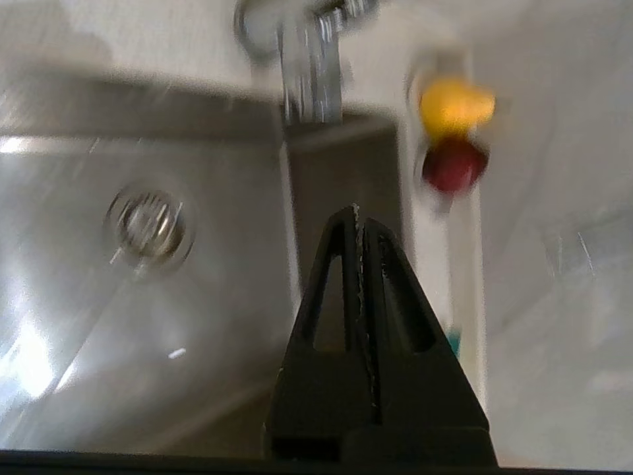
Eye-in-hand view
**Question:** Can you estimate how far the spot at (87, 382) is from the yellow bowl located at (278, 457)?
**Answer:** no yellow bowl in this image

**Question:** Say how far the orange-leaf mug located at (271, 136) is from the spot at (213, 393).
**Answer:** can't see any orange-leaf mug

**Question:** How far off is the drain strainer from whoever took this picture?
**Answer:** ~53.9 cm

